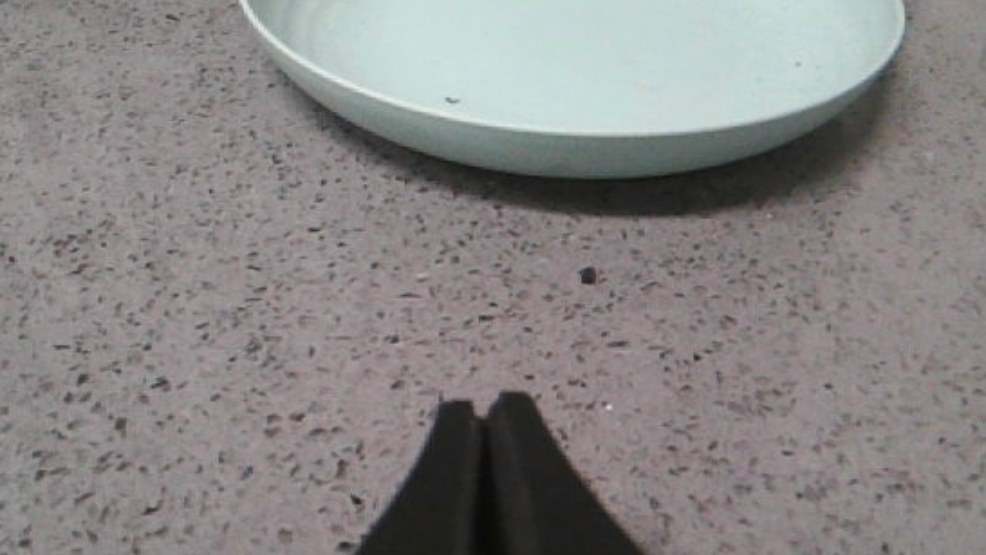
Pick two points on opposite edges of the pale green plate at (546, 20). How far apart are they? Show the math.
True size ≈ 18.4 cm
Edge pixels: (241, 3), (897, 39)
Apparent size = √((897 - 241)² + (39 - 3)²) = 657 px
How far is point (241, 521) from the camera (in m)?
0.15
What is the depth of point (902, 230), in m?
0.22
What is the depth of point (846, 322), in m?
0.20
